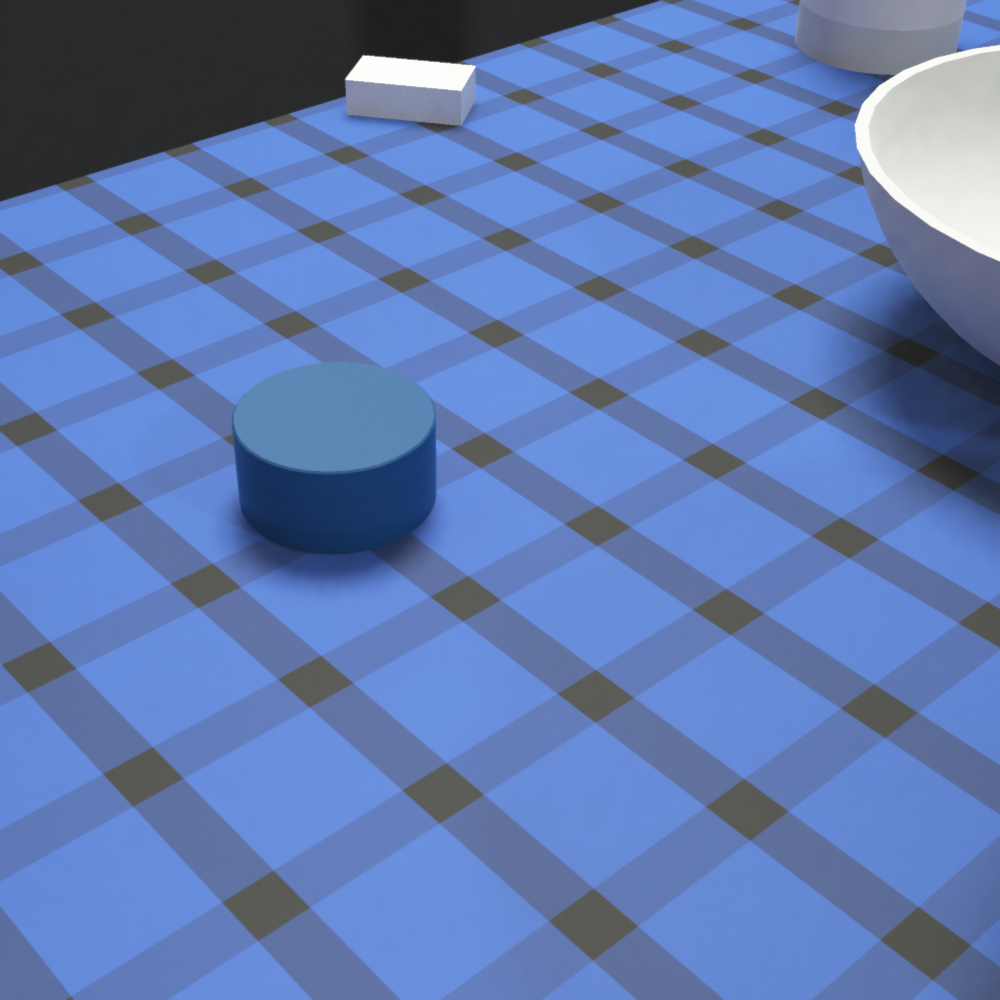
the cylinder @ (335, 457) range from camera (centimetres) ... 30.2
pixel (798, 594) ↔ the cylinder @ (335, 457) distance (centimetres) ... 9.3
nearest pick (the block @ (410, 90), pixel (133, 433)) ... pixel (133, 433)
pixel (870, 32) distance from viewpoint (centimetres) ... 51.6
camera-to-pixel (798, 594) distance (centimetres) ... 30.3
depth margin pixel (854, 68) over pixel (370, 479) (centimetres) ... 22.3
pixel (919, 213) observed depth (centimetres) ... 32.7
